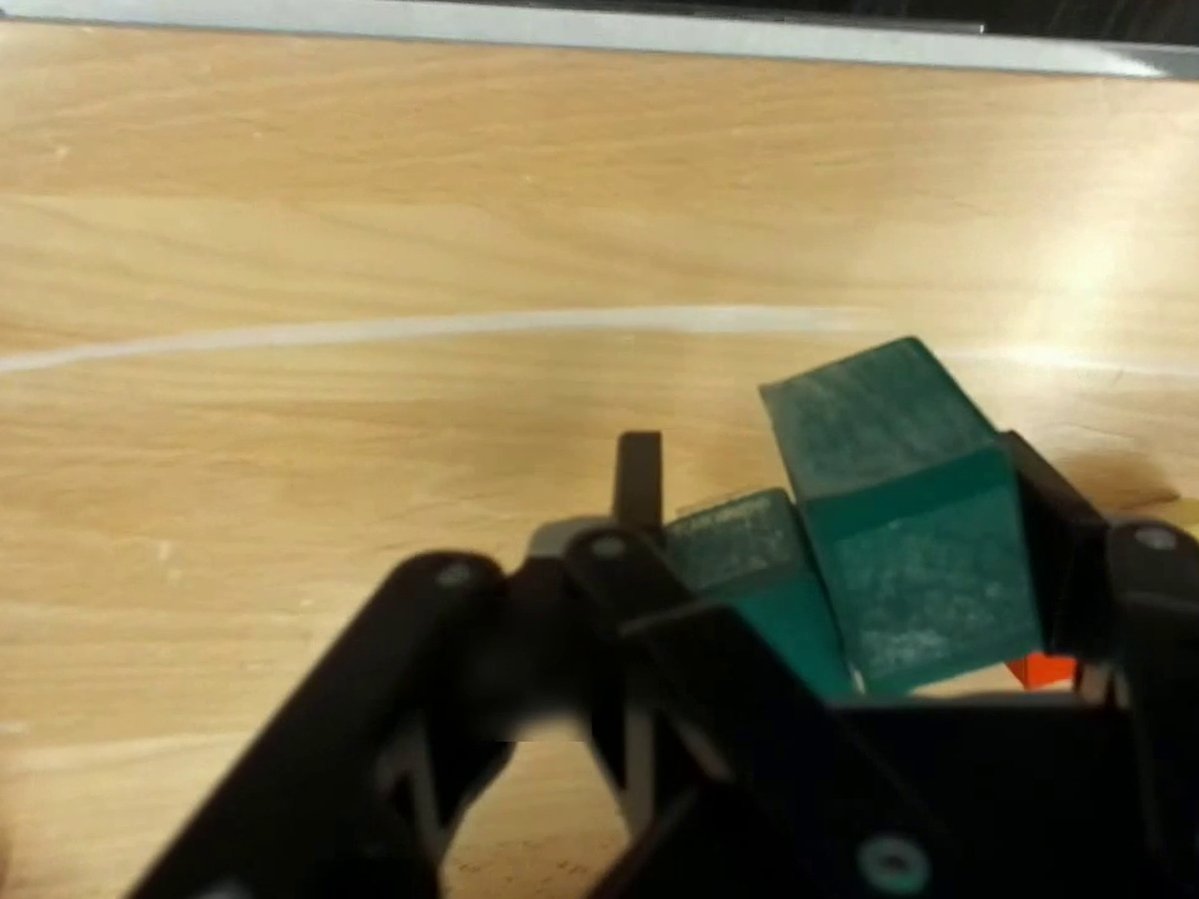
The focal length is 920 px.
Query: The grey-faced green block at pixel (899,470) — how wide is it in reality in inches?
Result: 1.2 inches
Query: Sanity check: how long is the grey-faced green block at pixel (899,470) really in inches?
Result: 2.3 inches
